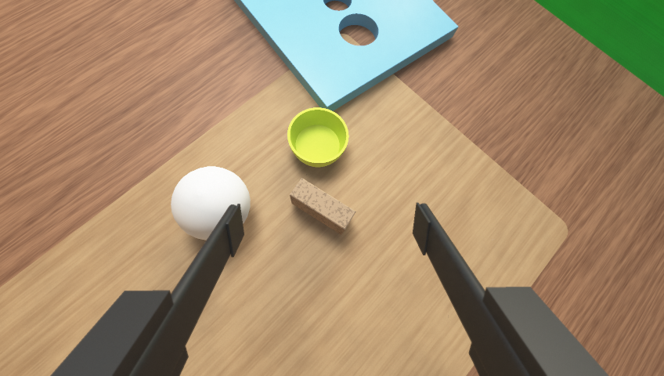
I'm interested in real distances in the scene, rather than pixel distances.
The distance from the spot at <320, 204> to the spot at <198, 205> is 10 centimeters.
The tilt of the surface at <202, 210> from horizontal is 24°.
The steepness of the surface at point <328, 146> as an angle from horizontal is 0°.
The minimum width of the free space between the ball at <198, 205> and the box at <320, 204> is 4 centimeters.
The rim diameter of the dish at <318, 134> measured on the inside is 6 centimeters.
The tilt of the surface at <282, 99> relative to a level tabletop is 0°.
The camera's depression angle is 73°.
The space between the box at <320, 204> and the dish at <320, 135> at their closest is 2 centimeters.
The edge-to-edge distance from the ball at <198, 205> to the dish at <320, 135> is 6 centimeters.
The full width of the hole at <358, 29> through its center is 5 centimeters.
